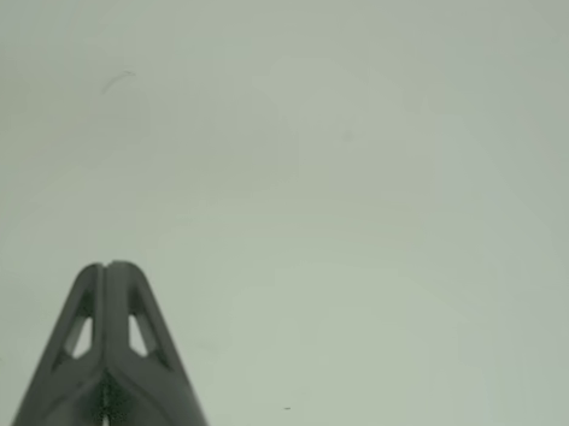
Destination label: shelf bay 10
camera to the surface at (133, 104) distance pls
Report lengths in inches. 21.5 inches
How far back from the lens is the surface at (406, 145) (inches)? 22.7 inches
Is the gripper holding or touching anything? No, the gripper doesn't appear to be holding anything.
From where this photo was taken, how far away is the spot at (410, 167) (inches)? 23.1 inches
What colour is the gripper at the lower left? Dark grey
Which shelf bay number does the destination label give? The label gives shelf bay 10.
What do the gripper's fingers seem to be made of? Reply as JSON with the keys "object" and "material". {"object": "gripper fingers", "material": "plastic or rubber"}
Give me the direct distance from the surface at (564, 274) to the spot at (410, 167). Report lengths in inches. 7.4 inches
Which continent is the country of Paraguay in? South America
